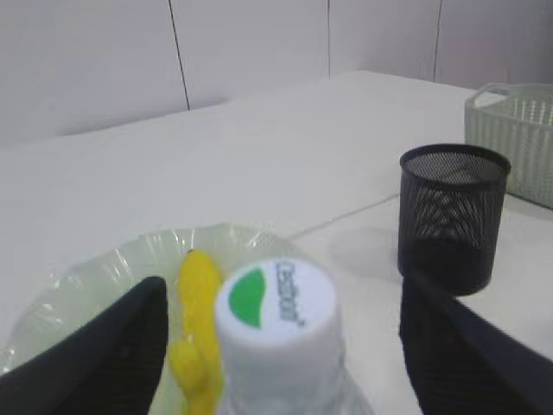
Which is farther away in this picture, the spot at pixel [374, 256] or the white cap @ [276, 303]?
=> The spot at pixel [374, 256]
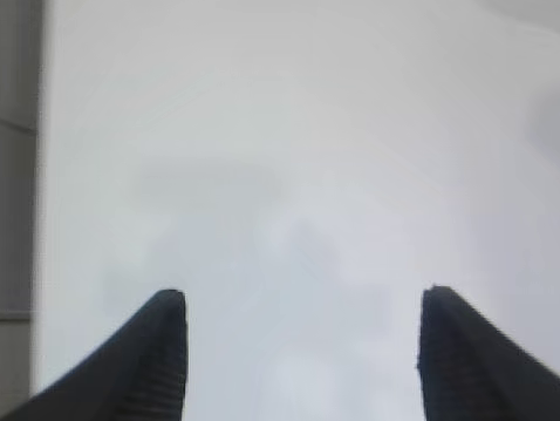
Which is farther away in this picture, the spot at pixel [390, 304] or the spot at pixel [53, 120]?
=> The spot at pixel [53, 120]
